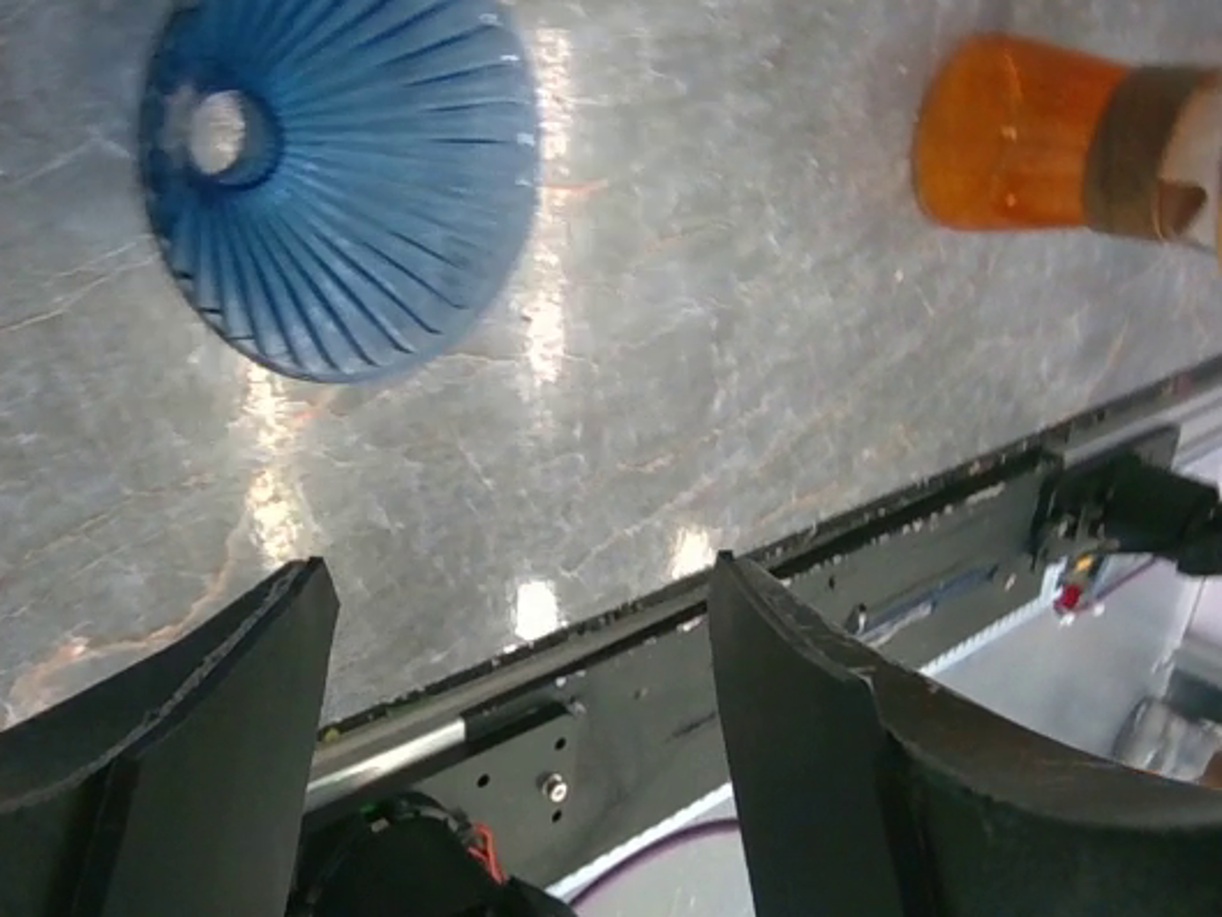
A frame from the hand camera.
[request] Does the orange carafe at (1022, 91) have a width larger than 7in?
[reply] Nope
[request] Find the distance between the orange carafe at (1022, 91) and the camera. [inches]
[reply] Approx. 16.8in
